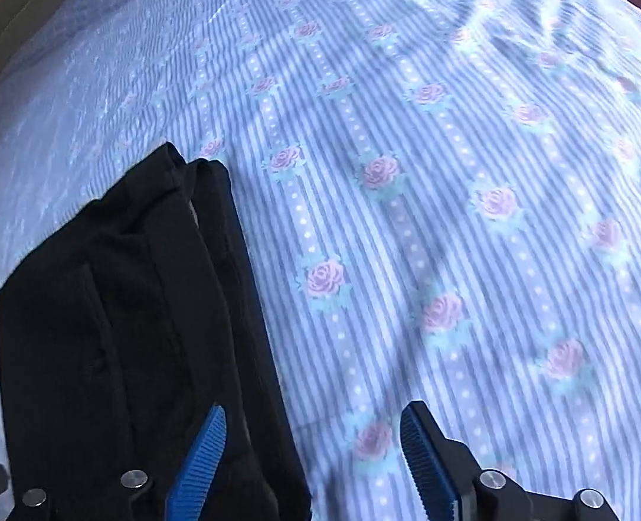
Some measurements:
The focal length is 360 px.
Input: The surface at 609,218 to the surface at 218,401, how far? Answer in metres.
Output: 0.229
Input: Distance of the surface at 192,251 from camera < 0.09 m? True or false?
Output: False
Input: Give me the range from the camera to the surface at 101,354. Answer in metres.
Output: 0.208
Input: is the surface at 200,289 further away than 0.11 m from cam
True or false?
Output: True
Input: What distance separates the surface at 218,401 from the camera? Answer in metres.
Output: 0.165
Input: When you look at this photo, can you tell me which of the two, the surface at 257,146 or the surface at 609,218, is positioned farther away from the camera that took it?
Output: surface at 257,146
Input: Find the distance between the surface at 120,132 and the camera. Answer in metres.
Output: 0.322
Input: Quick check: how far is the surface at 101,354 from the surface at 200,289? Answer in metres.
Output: 0.100
